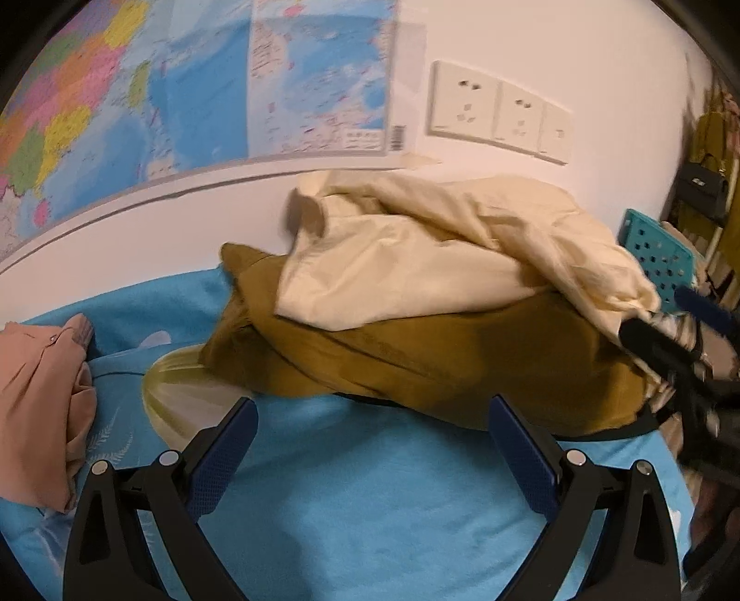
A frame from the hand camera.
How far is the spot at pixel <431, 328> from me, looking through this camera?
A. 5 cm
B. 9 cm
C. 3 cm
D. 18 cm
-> D. 18 cm
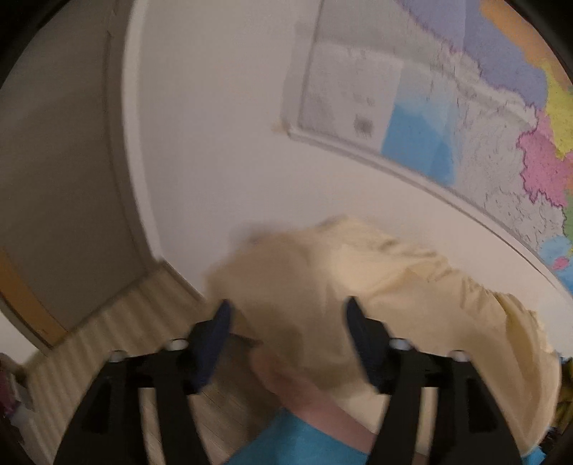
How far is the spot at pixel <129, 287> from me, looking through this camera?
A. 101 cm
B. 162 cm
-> A. 101 cm
